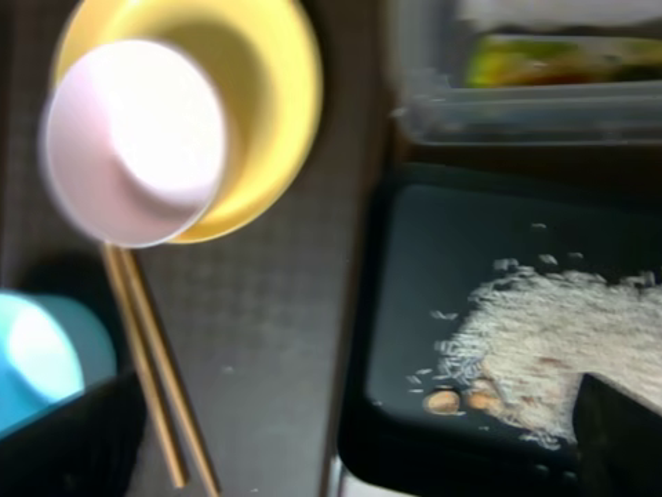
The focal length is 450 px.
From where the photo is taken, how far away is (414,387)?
28.5 centimetres

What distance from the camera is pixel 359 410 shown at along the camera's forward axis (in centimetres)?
29.1

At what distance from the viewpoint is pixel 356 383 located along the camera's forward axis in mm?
290

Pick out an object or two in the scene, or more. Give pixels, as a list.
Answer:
- clear tub [578, 102]

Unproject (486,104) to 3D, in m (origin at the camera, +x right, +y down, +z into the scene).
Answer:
(0.089, -0.082, 0.250)

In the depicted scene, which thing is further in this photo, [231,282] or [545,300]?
[231,282]

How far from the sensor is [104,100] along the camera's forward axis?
0.950ft

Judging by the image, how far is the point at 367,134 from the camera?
0.913 feet

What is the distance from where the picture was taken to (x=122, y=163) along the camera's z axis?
0.31 m

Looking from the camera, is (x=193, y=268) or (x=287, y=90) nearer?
(x=287, y=90)

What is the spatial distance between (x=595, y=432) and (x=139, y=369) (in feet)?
1.04

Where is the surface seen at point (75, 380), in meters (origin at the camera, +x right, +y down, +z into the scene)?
(-0.191, 0.099, 0.343)

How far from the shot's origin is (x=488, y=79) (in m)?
0.24

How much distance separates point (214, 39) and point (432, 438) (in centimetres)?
29.6

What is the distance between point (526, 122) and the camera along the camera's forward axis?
251 millimetres

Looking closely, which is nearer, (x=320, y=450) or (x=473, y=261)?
(x=473, y=261)

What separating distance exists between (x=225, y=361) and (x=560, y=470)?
22.7cm
